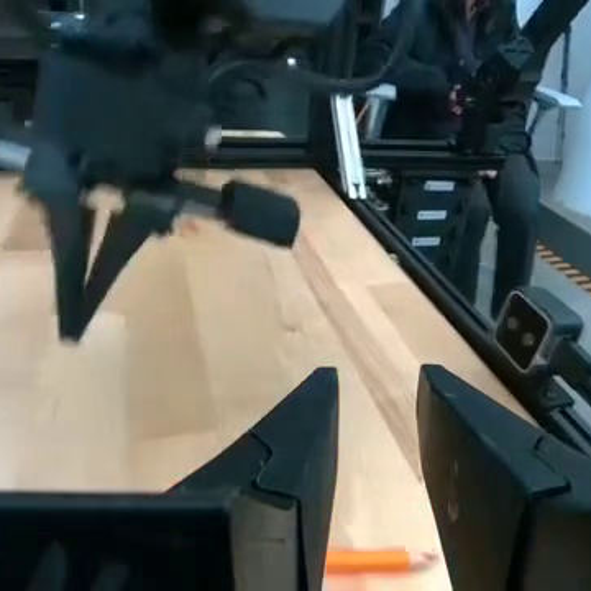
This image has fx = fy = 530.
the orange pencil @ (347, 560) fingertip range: 15.2 centimeters
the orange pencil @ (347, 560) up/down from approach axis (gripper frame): down 12.9 centimeters
